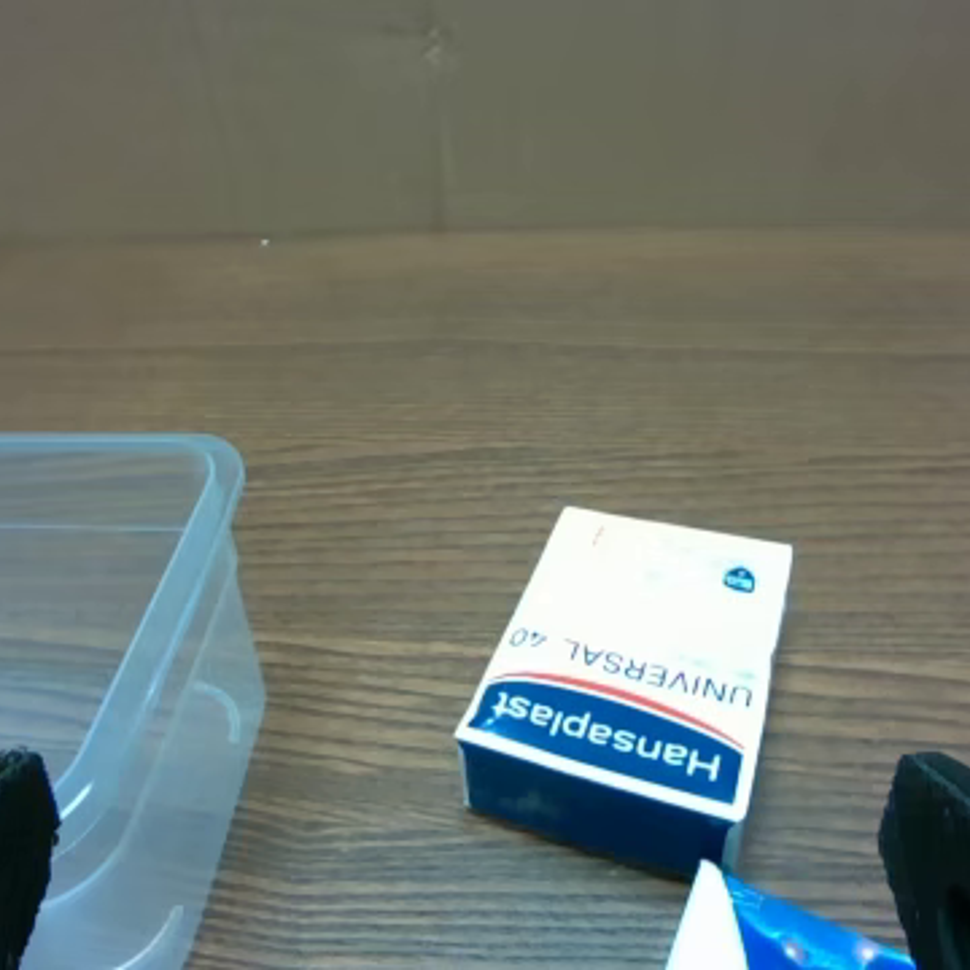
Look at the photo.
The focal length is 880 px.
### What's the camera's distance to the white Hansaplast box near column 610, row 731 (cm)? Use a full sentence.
The white Hansaplast box near column 610, row 731 has a depth from the camera of 24.1 centimeters.

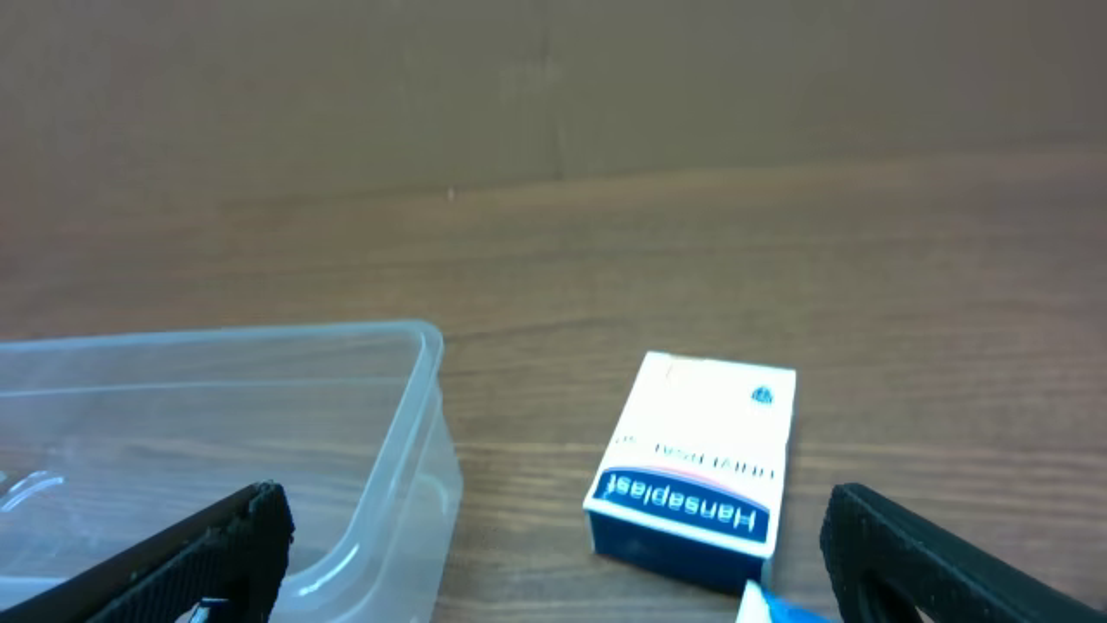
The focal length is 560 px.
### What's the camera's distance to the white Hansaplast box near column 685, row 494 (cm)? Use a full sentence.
The white Hansaplast box near column 685, row 494 has a depth from the camera of 24.2 centimeters.

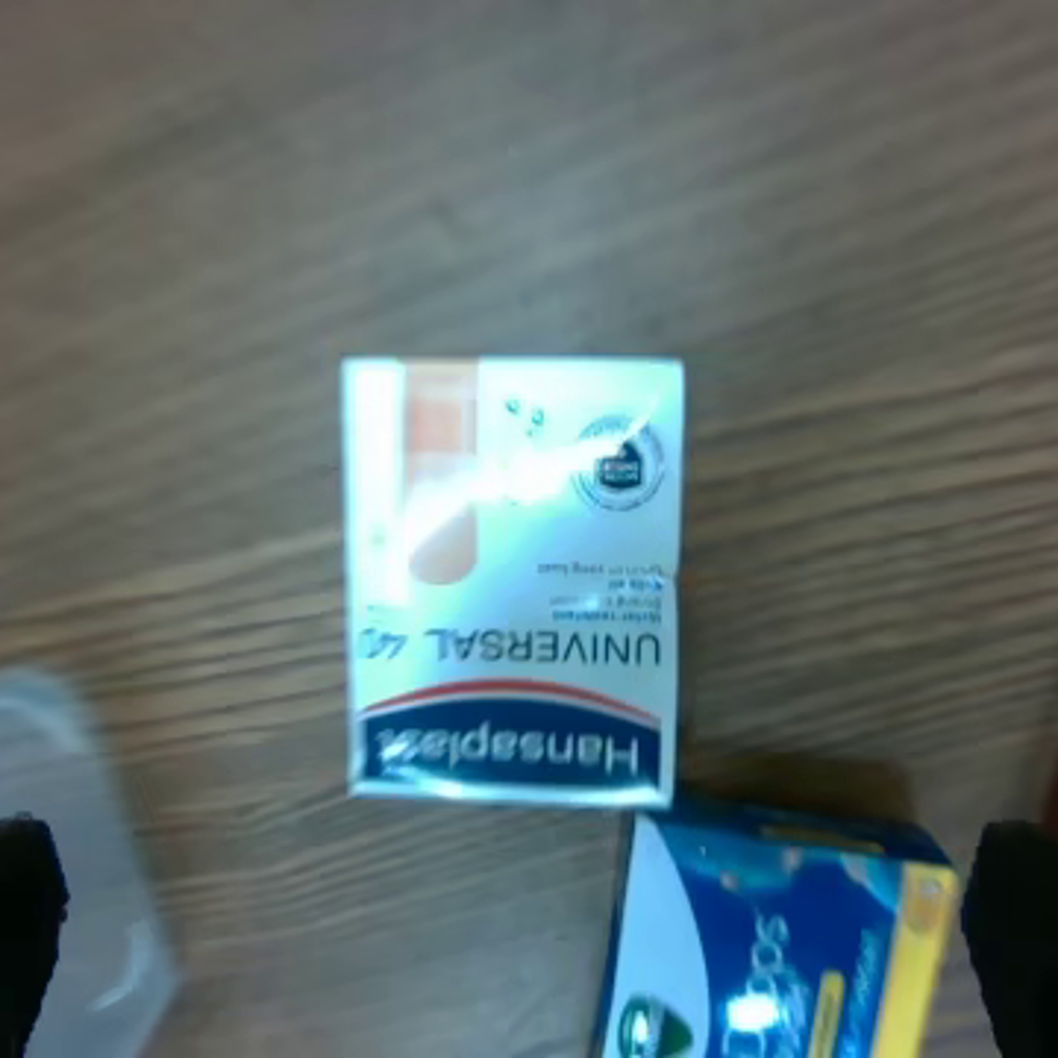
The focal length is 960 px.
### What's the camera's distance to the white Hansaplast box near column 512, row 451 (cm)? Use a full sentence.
The white Hansaplast box near column 512, row 451 has a depth from the camera of 22.4 centimeters.

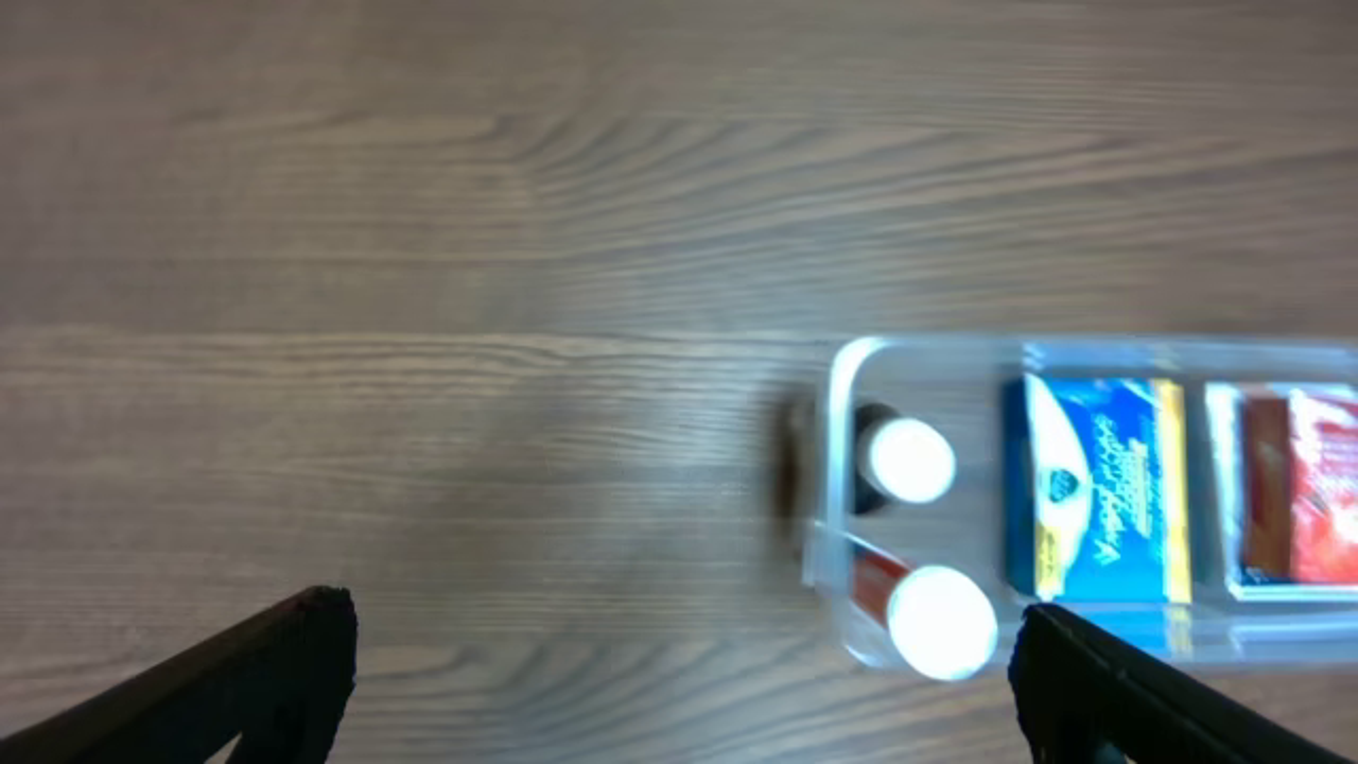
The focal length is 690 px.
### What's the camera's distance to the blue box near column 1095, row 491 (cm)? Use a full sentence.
The blue box near column 1095, row 491 has a depth from the camera of 34.6 centimeters.

